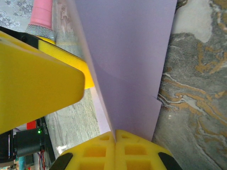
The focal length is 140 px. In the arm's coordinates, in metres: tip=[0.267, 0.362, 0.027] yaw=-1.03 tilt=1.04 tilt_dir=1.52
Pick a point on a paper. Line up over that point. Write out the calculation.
Paper: at (131, 67)
Spot straight below the gripper: (127, 134)
Offset right in the image ~ 0.011 m
Offset up in the image ~ 0.047 m
Image right, in the arm's axes = (cos(yaw), sin(yaw)) = (cos(-1.03), sin(-1.03)) = (0.515, -0.857)
Image up, in the arm's axes = (-sin(yaw), cos(yaw)) = (0.857, 0.515)
Move = offset right * image right + offset up * image up = 0.011 * (0.515, -0.857) + 0.047 * (0.857, 0.515) = (0.046, 0.015) m
Goal = tip + move = (0.267, 0.362) + (0.046, 0.015) = (0.313, 0.377) m
Distance to move = sqrt(0.046**2 + 0.015**2) = 0.048 m
Lined up already (within 0.02 m)? 0.048 >= 0.02, so no
